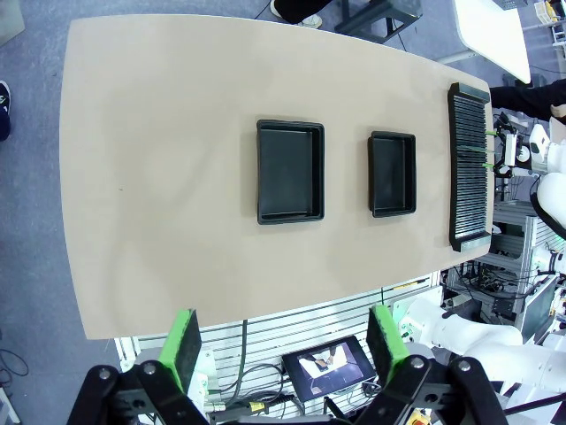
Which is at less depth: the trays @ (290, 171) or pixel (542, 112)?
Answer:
trays @ (290, 171)
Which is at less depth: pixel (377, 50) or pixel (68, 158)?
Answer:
pixel (68, 158)
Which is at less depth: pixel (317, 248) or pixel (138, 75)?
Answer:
pixel (138, 75)
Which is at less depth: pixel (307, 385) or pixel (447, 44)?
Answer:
pixel (307, 385)
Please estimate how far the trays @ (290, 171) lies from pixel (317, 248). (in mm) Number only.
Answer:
172
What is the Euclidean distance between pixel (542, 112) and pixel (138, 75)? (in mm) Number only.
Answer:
2305
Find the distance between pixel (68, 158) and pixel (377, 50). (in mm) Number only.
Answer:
690
